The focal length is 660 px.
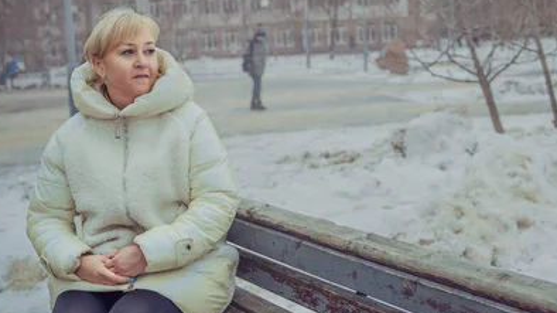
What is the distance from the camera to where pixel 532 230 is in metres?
4.74

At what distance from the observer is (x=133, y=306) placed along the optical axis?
225 centimetres

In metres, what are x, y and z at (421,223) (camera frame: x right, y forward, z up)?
(1.10, 4.99, -0.51)

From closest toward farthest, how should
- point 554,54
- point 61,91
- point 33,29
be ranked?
point 554,54, point 61,91, point 33,29

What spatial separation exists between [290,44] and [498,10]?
167 ft

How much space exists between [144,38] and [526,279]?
1581 millimetres

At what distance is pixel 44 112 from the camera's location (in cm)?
1645

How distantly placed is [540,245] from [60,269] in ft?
11.3

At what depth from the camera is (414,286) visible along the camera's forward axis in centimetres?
188

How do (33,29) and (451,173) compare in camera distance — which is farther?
(33,29)

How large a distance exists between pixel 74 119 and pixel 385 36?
57404mm

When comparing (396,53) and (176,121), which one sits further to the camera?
(396,53)

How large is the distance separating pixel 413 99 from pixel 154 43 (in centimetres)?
1327

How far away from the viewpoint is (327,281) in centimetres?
231

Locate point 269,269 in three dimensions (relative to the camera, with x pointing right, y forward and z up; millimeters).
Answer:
(-34, 2616, -442)

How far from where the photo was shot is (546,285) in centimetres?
161

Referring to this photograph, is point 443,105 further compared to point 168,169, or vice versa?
point 443,105

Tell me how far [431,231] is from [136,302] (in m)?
3.01

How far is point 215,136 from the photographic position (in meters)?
2.48

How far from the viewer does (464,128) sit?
26.0ft

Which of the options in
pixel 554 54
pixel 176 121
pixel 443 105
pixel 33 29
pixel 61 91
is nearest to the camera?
pixel 176 121

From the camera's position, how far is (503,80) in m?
18.0

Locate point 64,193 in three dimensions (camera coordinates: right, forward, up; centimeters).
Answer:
(-78, 249, -13)
